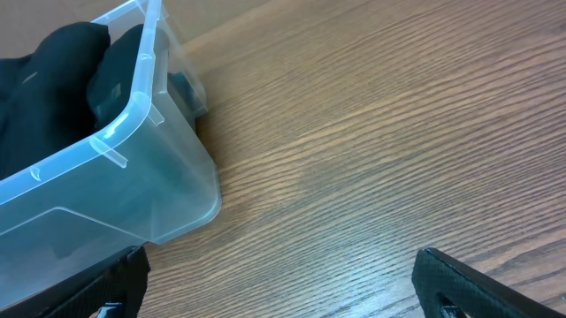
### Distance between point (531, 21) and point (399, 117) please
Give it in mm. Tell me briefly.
Roughly 170 mm.

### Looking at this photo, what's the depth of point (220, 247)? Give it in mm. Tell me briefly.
It's about 253 mm away.

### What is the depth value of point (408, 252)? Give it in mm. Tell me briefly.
197 mm.

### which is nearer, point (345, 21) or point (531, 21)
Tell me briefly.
Point (531, 21) is nearer.

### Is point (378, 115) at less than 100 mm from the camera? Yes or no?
no

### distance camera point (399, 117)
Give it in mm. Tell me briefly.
Close to 267 mm.

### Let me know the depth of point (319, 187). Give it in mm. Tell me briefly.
Around 252 mm.

